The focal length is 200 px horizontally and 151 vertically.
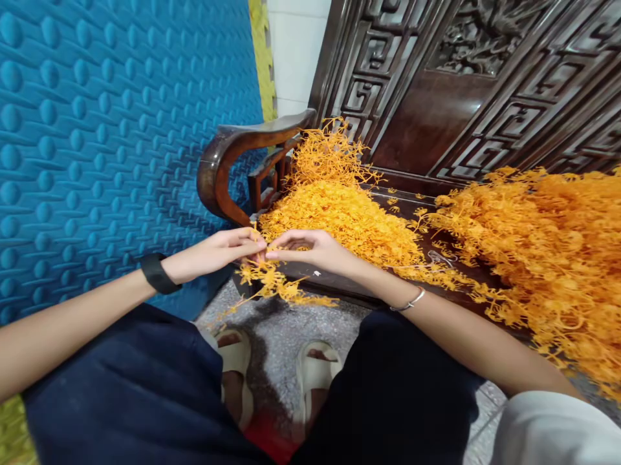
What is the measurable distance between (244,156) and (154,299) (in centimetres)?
46.7

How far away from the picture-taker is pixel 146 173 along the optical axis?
0.280 m

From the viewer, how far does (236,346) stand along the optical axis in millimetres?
482

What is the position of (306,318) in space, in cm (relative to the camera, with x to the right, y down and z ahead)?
(-1.4, 35.3, 63.2)

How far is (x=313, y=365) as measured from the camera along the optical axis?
1.586 ft

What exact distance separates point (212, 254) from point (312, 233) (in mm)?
121

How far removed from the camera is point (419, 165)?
625mm

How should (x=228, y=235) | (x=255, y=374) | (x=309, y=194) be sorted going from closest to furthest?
(x=228, y=235)
(x=309, y=194)
(x=255, y=374)

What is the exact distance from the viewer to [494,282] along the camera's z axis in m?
0.443

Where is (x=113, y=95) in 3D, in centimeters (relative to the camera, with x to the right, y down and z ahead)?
(-22.5, -20.8, 21.5)

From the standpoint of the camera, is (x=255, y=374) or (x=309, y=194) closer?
(x=309, y=194)

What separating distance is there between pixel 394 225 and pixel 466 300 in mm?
221

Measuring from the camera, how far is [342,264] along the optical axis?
23.8 centimetres

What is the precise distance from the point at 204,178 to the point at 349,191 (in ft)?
1.027

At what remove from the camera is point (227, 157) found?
0.770 ft

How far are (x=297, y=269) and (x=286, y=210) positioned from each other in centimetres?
16.1

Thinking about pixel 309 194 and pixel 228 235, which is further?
pixel 309 194

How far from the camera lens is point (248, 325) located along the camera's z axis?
0.590 metres

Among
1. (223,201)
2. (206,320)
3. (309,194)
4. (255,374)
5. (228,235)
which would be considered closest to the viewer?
(228,235)

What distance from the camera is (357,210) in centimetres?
43.7

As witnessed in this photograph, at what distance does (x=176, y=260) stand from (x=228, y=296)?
523mm

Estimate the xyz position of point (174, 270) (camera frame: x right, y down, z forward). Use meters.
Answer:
(-0.131, 0.048, 0.184)
